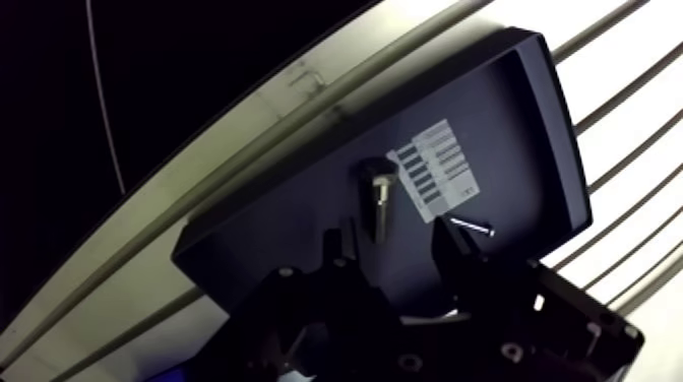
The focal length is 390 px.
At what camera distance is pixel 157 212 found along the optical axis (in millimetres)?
208

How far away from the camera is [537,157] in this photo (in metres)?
0.20

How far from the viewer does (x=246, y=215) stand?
207 millimetres

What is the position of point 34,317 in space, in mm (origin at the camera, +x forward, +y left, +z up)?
(245, 244, -102)

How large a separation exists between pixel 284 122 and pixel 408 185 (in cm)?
7.2

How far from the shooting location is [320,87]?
7.14 inches

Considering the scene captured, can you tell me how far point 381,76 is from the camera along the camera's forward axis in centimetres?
18.1

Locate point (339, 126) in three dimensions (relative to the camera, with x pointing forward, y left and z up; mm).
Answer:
(184, -6, 33)

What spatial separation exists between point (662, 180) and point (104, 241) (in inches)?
15.99

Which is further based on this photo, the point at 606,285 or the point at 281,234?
the point at 606,285

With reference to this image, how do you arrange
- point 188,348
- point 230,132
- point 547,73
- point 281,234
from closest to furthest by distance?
point 547,73 → point 230,132 → point 281,234 → point 188,348

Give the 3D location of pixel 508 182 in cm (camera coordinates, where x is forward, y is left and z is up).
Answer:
(20.5, -10.4, 0.7)

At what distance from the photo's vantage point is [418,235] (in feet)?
0.72

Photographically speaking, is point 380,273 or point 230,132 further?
point 380,273

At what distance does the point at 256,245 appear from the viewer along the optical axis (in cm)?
21.6

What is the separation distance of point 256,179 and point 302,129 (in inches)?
1.33

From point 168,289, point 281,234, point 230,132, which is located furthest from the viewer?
point 168,289

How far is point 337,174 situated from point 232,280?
3.45 inches

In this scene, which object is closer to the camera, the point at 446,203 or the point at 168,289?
the point at 446,203

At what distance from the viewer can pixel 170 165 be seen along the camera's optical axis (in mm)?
195

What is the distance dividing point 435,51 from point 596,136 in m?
0.13

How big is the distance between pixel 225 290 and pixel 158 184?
0.07 meters

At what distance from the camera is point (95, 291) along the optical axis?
0.23 m
